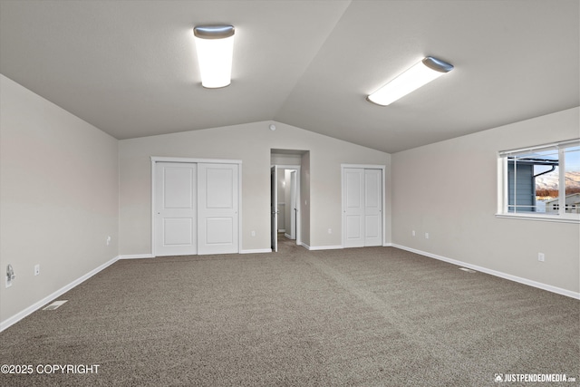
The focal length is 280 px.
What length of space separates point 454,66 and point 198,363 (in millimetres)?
3539

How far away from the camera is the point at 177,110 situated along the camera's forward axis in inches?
175

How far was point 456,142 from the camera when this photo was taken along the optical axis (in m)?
5.01

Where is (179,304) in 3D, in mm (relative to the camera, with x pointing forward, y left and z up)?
(3229, 1249, -1254)

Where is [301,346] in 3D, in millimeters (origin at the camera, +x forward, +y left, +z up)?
(2295, -91, -1234)

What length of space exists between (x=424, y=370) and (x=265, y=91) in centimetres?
379

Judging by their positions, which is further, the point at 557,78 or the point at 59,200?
the point at 59,200

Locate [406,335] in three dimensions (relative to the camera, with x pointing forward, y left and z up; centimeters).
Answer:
(247, -101, -123)

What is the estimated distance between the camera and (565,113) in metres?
3.46

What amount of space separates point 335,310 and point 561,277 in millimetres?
2913

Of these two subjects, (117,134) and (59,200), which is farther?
(117,134)

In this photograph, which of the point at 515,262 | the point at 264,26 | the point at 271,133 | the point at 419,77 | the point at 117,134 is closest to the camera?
the point at 264,26

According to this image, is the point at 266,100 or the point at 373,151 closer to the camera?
the point at 266,100

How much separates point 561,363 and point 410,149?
188 inches

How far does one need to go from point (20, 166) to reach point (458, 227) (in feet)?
19.9

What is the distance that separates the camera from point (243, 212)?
6.09 meters

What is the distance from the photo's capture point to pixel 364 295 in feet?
11.5

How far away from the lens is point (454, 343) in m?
2.35

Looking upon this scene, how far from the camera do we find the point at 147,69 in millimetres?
2912

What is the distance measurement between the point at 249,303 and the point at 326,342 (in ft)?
3.85

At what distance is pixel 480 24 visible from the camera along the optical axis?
225 centimetres

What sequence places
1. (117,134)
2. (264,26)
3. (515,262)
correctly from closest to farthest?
(264,26)
(515,262)
(117,134)

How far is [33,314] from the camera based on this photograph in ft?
9.46
